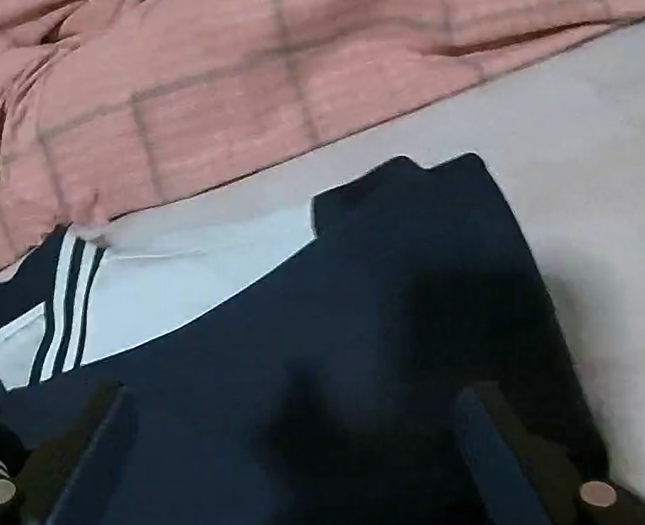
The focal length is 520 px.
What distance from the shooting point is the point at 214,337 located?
245 millimetres

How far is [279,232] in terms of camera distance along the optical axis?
0.30 m

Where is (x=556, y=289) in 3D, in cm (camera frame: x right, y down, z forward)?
(10.5, 1.2, 21.7)

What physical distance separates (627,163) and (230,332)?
0.727ft

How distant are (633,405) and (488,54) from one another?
23.9cm

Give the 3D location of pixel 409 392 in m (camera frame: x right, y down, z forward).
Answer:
(0.034, 0.050, 0.194)

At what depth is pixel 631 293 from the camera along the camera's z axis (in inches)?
7.89

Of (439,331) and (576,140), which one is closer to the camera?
(439,331)

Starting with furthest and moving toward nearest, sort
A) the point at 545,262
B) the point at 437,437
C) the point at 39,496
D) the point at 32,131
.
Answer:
the point at 32,131
the point at 545,262
the point at 437,437
the point at 39,496

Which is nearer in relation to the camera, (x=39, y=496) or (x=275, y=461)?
(x=39, y=496)

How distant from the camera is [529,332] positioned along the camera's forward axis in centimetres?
19.1

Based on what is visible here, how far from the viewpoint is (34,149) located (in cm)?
37.4

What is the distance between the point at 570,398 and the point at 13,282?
374 millimetres

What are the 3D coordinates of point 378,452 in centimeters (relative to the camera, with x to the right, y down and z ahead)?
(2.1, 7.0, 18.3)

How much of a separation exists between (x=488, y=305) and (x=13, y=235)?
1.308 ft

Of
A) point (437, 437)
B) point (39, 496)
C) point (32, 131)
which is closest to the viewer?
point (39, 496)

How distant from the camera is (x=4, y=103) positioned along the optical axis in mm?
387

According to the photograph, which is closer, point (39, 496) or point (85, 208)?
point (39, 496)

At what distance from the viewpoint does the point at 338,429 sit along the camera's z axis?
195 mm

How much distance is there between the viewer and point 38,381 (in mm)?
283

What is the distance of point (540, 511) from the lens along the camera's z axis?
73 millimetres

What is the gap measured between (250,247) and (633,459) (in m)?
0.23
